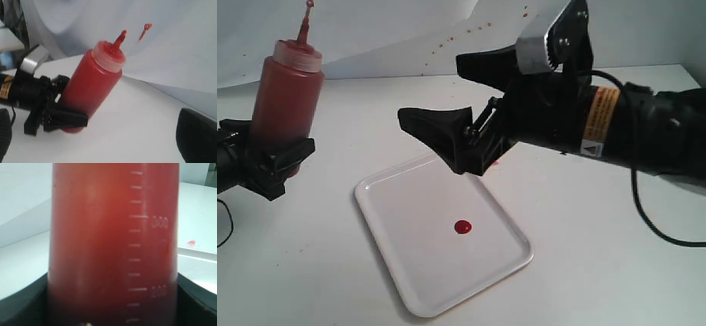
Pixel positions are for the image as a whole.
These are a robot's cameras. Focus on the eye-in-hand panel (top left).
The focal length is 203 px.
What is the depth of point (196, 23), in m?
0.525
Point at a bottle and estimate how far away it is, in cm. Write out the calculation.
Location: (90, 89)
Edge pixels: (81, 60), (117, 81)
Size in pixels = √((117 - 81)² + (81 - 60)²) = 42 px
True size ≈ 6.4 cm
Depth = focal length · true size / size in pixels = 203 · 6.4 / 42 = 30.9 cm
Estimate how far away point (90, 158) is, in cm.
45.1
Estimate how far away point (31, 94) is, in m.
0.330
